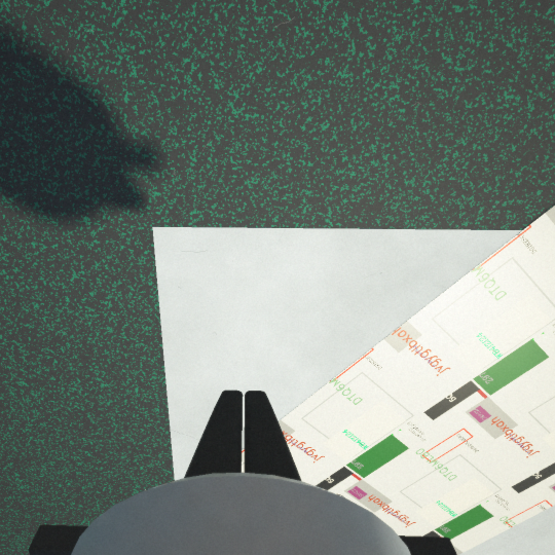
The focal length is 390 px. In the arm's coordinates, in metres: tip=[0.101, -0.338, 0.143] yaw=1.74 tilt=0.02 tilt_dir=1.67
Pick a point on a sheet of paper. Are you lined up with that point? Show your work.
Sheet of paper: at (477, 392)
Spot straight below the gripper: (242, 276)
Gap right in the image ≈ 0.151 m
Gap up in the image ≈ -0.080 m
Image right, in the arm's axes = (cos(yaw), sin(yaw)) = (cos(1.74), sin(1.74)) = (-0.168, 0.986)
Image up, in the arm's axes = (-sin(yaw), cos(yaw)) = (-0.986, -0.168)
Move = gap right · image right + gap up · image up = 0.151 · (-0.168, 0.986) + (-0.080) · (-0.986, -0.168) = (0.054, 0.162) m
Goal = tip + move = (0.101, -0.338) + (0.054, 0.162) = (0.155, -0.176) m
Length of the move = √(0.054² + 0.162²) = 0.171 m
Lined up (within 0.02 m)? 0.171 ≥ 0.02, so no
